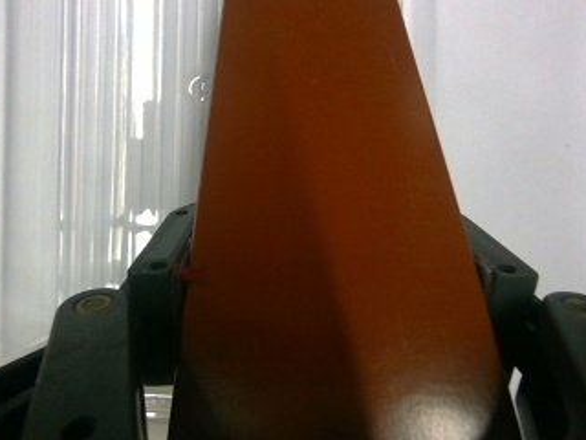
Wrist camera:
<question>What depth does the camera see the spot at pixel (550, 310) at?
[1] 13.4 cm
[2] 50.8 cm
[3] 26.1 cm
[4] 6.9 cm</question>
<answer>[4] 6.9 cm</answer>
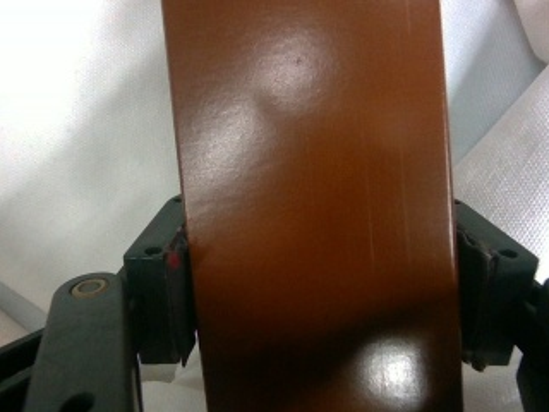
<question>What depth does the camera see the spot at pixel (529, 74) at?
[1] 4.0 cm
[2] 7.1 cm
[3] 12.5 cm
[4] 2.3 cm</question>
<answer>[3] 12.5 cm</answer>
